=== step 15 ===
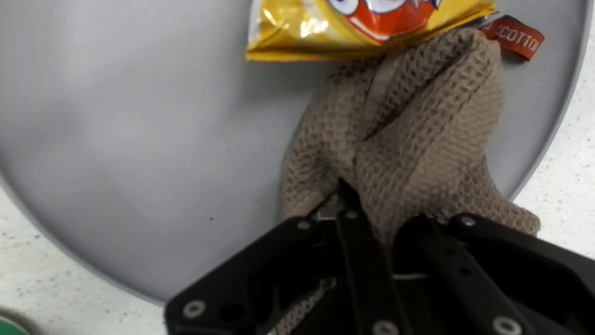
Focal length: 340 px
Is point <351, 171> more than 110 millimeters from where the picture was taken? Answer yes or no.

Yes

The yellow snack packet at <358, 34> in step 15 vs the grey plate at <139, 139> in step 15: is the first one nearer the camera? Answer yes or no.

Yes

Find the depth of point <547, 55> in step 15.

168 millimeters

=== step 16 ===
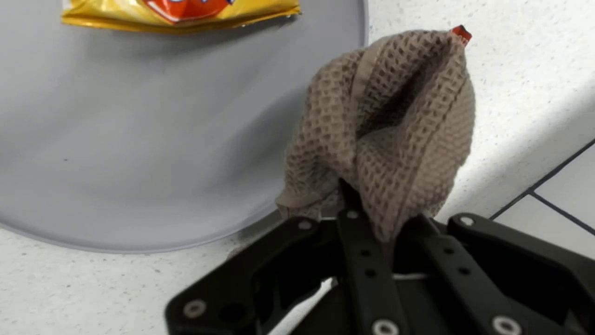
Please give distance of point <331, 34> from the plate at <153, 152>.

140 millimeters

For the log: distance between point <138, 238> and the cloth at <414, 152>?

209 millimeters

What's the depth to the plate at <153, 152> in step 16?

224 millimeters

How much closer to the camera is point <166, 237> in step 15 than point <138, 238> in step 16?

69 millimeters

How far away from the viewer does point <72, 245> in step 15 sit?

156 millimeters

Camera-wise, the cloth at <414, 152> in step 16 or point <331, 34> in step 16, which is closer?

The cloth at <414, 152> in step 16

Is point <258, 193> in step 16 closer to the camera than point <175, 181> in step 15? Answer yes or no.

No

